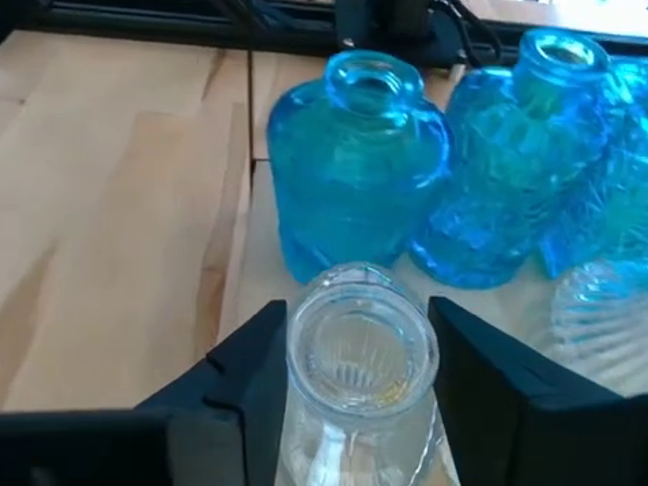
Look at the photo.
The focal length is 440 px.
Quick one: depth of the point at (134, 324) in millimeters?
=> 235 millimeters.
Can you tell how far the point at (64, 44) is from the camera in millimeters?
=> 395 millimeters.
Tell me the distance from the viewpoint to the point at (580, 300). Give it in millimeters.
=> 215 millimeters.
